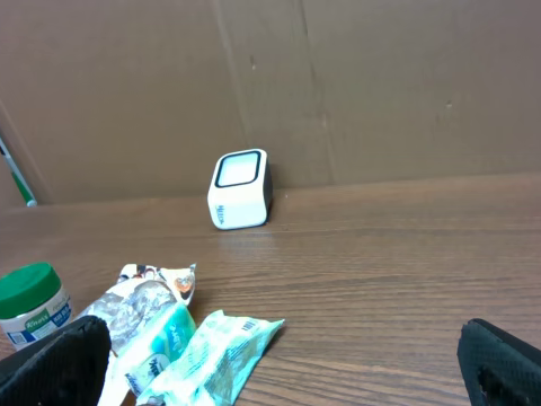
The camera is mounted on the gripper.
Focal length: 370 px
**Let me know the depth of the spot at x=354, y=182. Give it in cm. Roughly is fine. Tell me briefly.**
Relative to the camera, the spot at x=354, y=182 sits at a depth of 63cm.

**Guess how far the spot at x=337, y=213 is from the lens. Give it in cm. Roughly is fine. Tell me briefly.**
The camera is separated from the spot at x=337, y=213 by 54cm.

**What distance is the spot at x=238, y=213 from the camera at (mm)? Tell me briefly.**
The camera sees the spot at x=238, y=213 at a depth of 564mm.

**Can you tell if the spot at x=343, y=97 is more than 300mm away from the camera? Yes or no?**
yes

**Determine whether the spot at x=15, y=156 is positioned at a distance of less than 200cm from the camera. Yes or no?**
yes

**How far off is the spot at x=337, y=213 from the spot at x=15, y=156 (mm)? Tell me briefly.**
Taking depth into account, the spot at x=15, y=156 and the spot at x=337, y=213 are 857mm apart.

